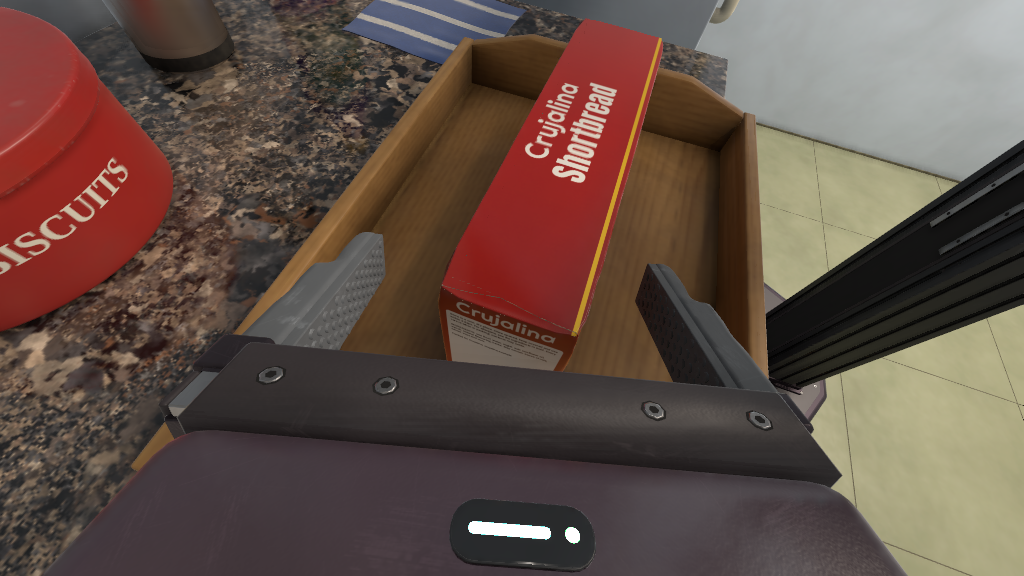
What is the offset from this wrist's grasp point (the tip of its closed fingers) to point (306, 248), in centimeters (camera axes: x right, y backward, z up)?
(-11.9, -5.3, 1.4)

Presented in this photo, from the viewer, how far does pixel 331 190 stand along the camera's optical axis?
29.8 centimetres

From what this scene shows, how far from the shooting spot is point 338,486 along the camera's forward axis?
0.172 ft

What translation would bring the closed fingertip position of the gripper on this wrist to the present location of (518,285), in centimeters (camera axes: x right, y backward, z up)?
(0.1, 3.3, -0.7)

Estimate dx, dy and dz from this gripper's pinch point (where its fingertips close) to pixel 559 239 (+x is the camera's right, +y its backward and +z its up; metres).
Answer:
(0.017, 0.021, 0.010)

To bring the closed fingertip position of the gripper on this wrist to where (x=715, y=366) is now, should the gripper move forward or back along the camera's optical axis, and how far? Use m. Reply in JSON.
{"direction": "back", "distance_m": 0.058}

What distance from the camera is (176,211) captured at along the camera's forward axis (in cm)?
27.5

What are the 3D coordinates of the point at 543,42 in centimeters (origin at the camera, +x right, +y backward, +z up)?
(2.7, -32.3, 21.0)

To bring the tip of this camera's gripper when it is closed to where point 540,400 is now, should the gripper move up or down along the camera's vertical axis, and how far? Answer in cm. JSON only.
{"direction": "down", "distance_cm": 2.9}

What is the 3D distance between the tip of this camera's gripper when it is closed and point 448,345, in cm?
4.5

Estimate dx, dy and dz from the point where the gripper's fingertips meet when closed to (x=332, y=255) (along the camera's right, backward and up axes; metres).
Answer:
(-0.111, -0.069, 0.012)

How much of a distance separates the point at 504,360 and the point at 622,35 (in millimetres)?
205

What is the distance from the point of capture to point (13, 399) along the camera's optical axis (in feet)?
0.668

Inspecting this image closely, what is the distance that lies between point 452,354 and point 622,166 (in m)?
0.114

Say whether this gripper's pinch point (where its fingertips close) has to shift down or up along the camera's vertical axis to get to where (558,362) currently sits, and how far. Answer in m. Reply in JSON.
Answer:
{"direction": "down", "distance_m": 0.036}

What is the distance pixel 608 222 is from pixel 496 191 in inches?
1.82

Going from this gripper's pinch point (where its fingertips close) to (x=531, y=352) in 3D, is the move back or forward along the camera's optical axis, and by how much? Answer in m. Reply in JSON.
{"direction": "back", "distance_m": 0.022}

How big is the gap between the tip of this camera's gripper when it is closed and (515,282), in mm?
33

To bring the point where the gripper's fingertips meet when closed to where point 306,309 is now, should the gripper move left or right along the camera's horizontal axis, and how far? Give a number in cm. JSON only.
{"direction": "left", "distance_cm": 5.9}

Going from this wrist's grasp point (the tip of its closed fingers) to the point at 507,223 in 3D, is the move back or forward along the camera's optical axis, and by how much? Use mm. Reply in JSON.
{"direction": "back", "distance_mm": 20}
